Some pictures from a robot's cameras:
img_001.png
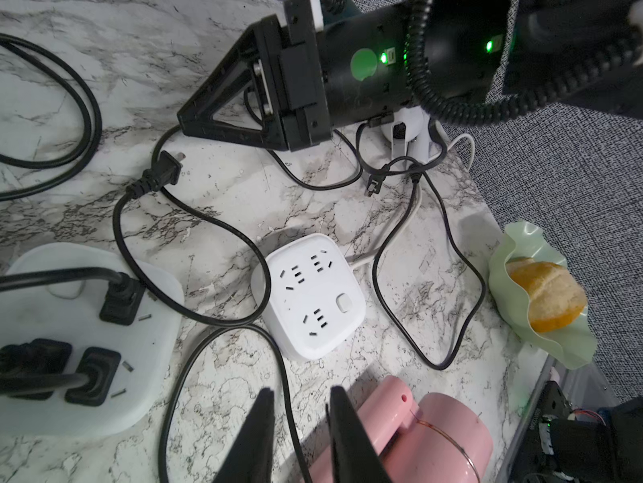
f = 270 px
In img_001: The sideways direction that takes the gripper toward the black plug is left.
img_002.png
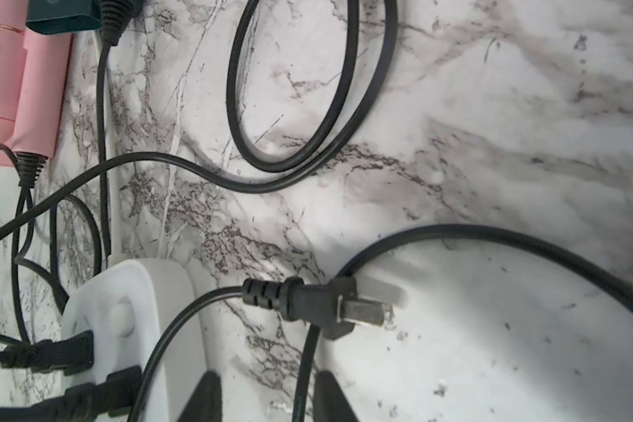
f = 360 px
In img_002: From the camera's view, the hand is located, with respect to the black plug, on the right.
